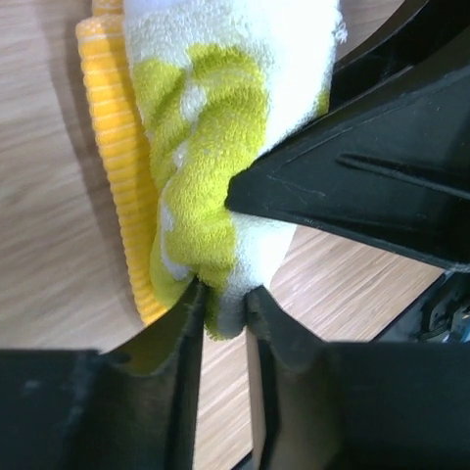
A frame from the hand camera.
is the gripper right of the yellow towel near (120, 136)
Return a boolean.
true
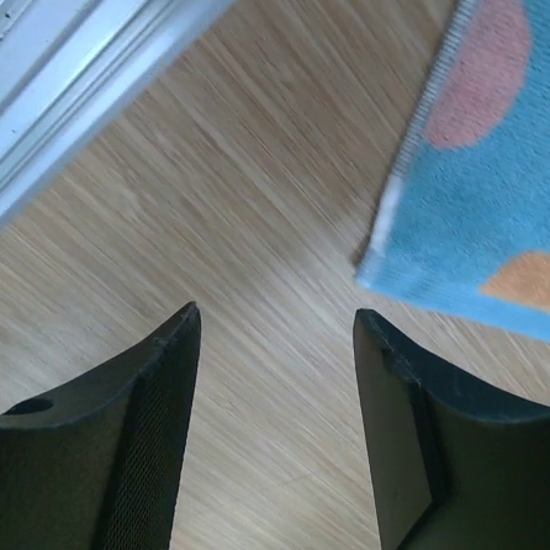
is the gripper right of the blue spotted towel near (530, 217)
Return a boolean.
false
